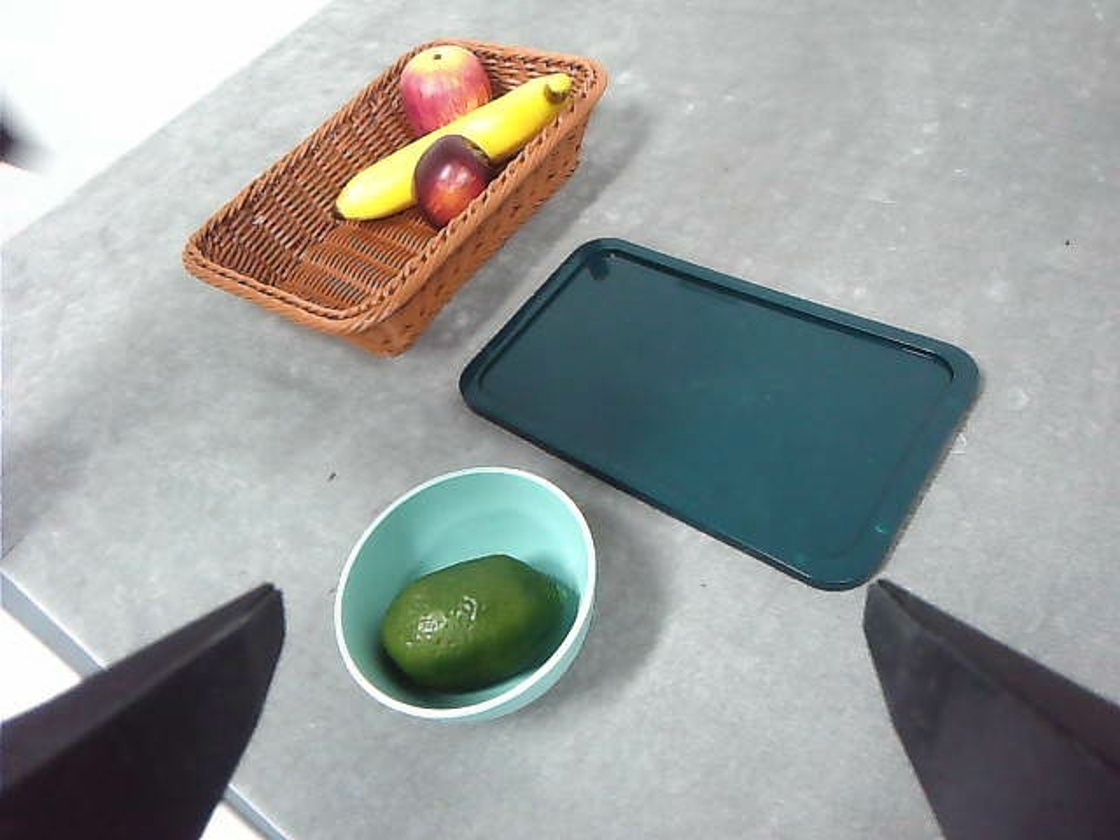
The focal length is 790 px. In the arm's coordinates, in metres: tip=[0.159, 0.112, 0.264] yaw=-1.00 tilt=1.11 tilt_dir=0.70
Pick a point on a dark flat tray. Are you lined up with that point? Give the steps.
Dark flat tray: at (727, 403)
Where the gripper would land if lowered straight down: below the picture
Gap right in the picture ≈ 0.030 m
Gap up in the picture ≈ 0.241 m
Picture right, in the arm's axes = (cos(yaw), sin(yaw)) = (cos(-1.00), sin(-1.00)) = (0.540, -0.841)
Picture up, in the arm's axes = (-sin(yaw), cos(yaw)) = (0.841, 0.540)
Move = gap right × picture right + gap up × picture up = 0.030 × (0.540, -0.841) + 0.241 × (0.841, 0.540) = (0.219, 0.105) m
Target = tip + move = (0.159, 0.112) + (0.219, 0.105) = (0.378, 0.217) m
Distance to move = √(0.219² + 0.105²) = 0.243 m
Lined up (within 0.02 m)? 0.243 ≥ 0.02, so no
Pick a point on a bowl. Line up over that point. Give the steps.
Bowl: at (447, 518)
Where the gripper would land if lowered straight down: below the picture
Gap right in the picture ≈ -0.118 m
Gap up in the picture ≈ 0.165 m
Picture right, in the arm's axes = (cos(yaw), sin(yaw)) = (cos(-1.00), sin(-1.00)) = (0.540, -0.841)
Picture up, in the arm's axes = (-sin(yaw), cos(yaw)) = (0.841, 0.540)
Move = gap right × picture right + gap up × picture up = -0.118 × (0.540, -0.841) + 0.165 × (0.841, 0.540) = (0.075, 0.188) m
Target = tip + move = (0.159, 0.112) + (0.075, 0.188) = (0.234, 0.300) m
Distance to move = √(0.075² + 0.188²) = 0.202 m
Lined up before the move (within 0.02 m)? 0.202 ≥ 0.02, so no
